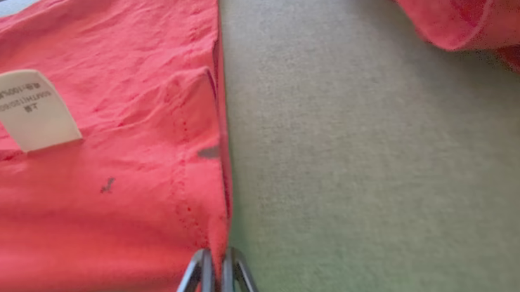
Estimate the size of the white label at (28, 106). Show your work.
Real size ≈ 3.7 cm
Edges: (6, 72), (54, 144)
Size in the image = √((54 − 6)² + (144 − 72)²) = 87 px
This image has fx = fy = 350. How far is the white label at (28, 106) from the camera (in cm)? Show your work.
Depth = focal length × real size ÷ size in the image = 350 × 3.7 ÷ 87 = 14.9 cm
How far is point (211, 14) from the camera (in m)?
0.21
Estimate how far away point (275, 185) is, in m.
0.15
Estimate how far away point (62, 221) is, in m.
0.15
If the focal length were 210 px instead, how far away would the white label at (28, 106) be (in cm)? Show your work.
Depth = focal length × real size ÷ size in the image = 210 × 3.7 ÷ 87 = 8.9 cm
